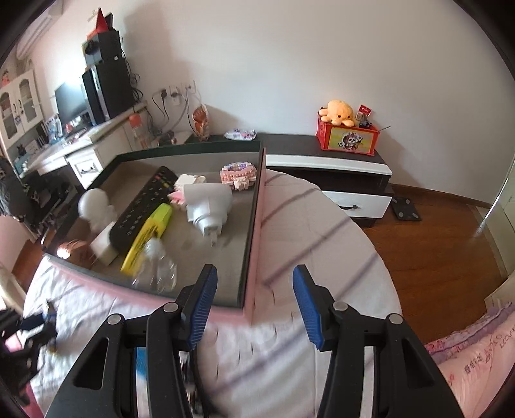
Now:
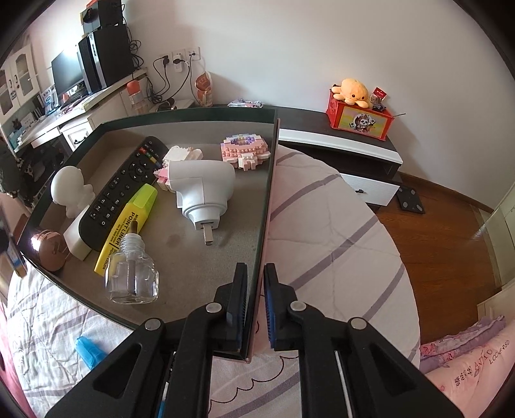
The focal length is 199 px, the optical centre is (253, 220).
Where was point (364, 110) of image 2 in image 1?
[350, 129]
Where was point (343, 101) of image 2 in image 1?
[330, 122]
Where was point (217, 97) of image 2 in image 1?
[213, 128]
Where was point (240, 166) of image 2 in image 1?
[236, 187]
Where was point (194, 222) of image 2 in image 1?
[202, 229]
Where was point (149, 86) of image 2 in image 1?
[150, 119]
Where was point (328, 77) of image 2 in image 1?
[315, 101]
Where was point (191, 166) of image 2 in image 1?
[200, 188]
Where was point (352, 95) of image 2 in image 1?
[338, 115]
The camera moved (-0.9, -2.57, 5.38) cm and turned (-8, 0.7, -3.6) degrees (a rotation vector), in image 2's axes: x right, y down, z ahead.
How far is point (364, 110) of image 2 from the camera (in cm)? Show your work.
Same point in image 1: (350, 129)
Lens distortion: too large to triangulate
Depth by eye ≈ 75.1 cm
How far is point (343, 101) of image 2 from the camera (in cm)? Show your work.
Same point in image 1: (330, 122)
Lens distortion: too large to triangulate
Depth by eye ≈ 75.7 cm
